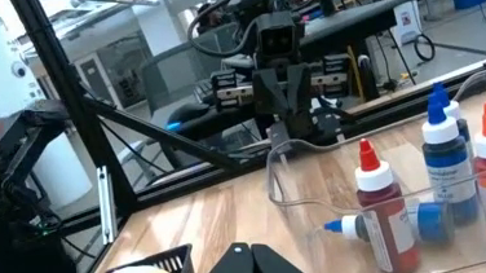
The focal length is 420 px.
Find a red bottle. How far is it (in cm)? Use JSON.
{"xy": [393, 241], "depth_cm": 34.8}
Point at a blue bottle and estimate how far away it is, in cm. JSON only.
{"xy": [445, 154], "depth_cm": 36.8}
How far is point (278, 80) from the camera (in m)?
0.542
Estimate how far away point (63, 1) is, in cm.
454.8
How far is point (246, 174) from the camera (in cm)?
77.1
